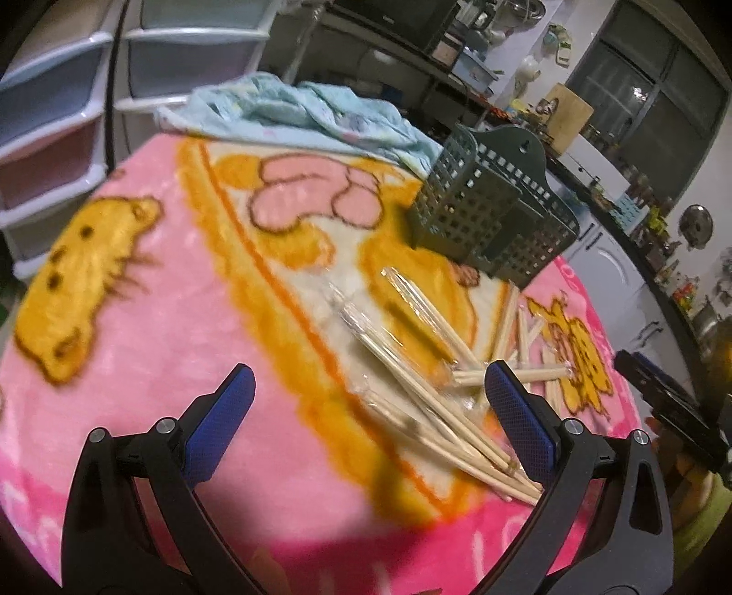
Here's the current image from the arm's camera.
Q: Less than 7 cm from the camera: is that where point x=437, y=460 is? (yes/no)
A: no
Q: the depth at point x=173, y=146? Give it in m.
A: The camera is 0.221 m from point x=173, y=146.
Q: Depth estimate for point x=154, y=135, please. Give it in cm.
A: Somewhere near 22.4 cm.
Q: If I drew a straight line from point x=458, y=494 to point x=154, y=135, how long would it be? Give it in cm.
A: Roughly 44.1 cm.
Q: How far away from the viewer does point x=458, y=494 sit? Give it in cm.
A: I'd say 13.1 cm.
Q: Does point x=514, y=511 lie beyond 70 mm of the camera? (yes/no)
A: yes
